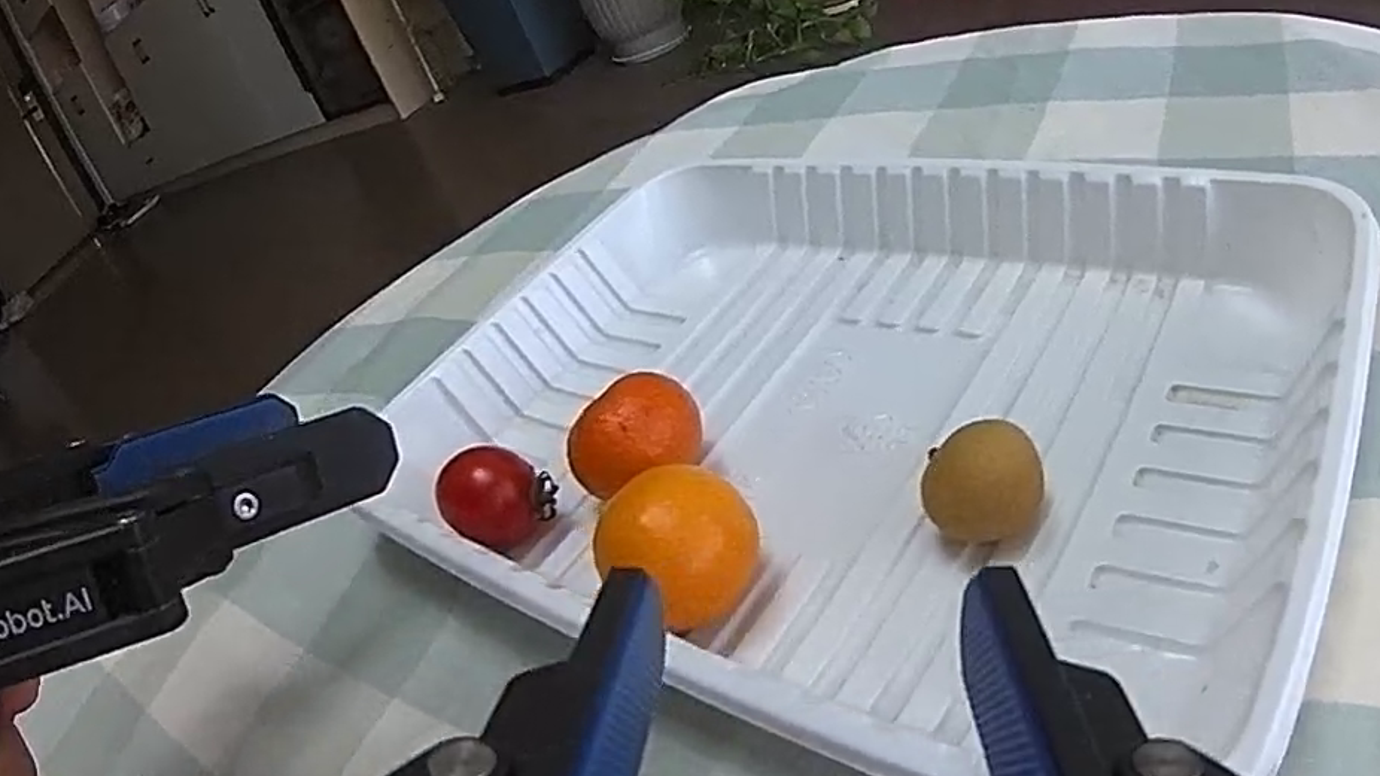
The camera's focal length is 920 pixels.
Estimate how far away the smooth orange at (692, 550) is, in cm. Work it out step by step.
Physical size ≈ 3.7 cm
Edge pixels: (617, 492), (744, 591)
Apparent size = √((744 - 617)² + (591 - 492)²) = 161 px
Depth = focal length · physical size / apparent size = 920 · 3.7 / 161 = 21.1 cm
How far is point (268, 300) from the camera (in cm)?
207.3
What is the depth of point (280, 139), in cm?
331.7
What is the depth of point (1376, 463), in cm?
18.8
